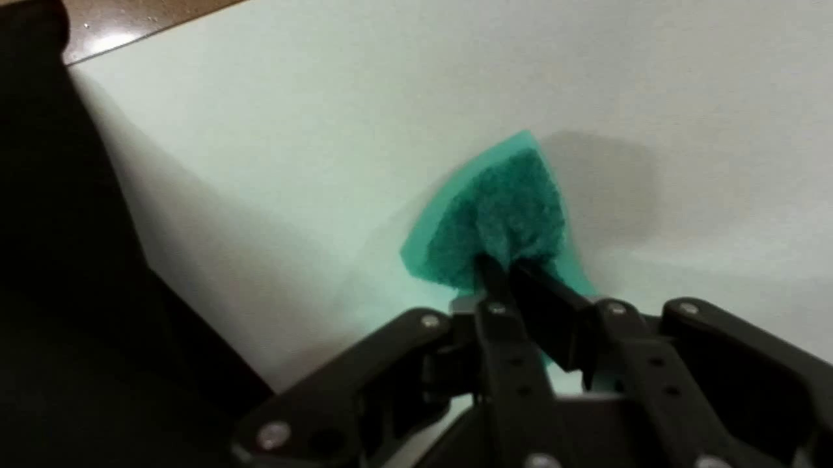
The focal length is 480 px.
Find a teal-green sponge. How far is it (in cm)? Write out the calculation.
Location: (520, 201)
Endpoints: (405, 267), (566, 210)
Size in pixels = sqrt((566 - 405)**2 + (267 - 210)**2) = 171 px
Physical size ~ 6.1 cm
Depth = focal length * physical size / size in pixels = 480 * 6.1 / 171 = 17.1 cm
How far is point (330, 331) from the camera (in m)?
0.20
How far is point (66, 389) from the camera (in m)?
0.14
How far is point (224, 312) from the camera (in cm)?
20.4
